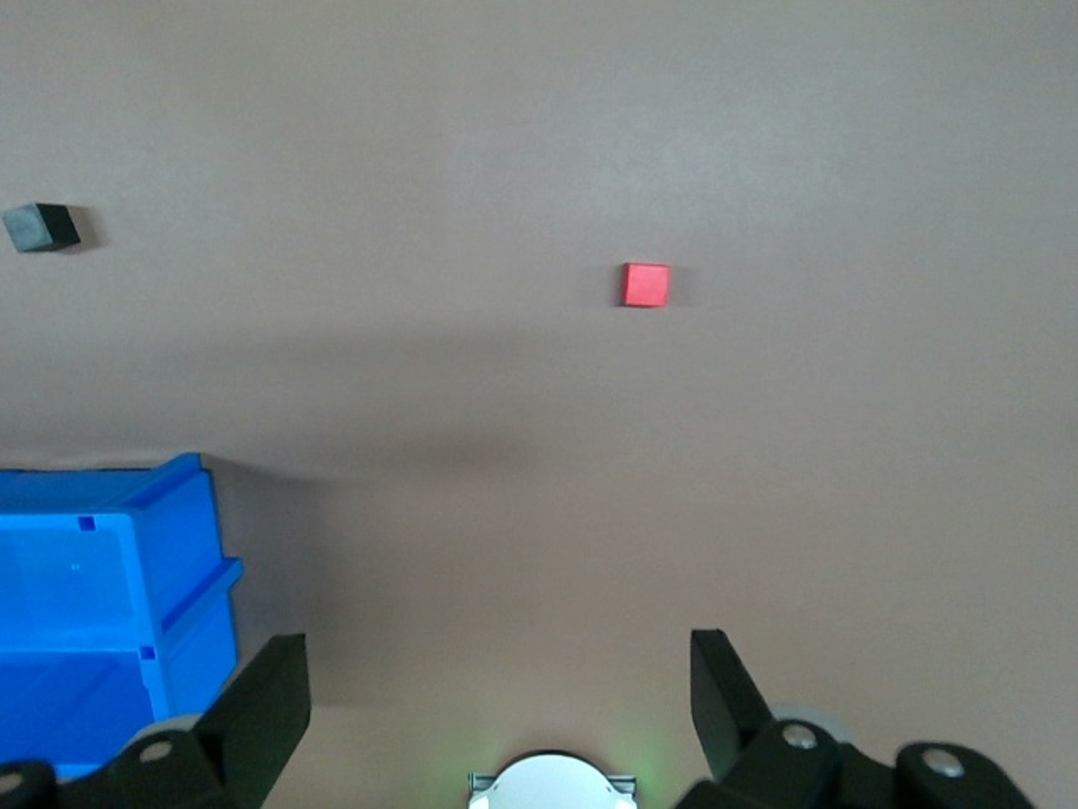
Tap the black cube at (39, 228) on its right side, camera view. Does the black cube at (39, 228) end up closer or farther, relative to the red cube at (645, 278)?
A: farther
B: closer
A
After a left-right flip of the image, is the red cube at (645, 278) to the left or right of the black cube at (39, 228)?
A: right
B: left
B
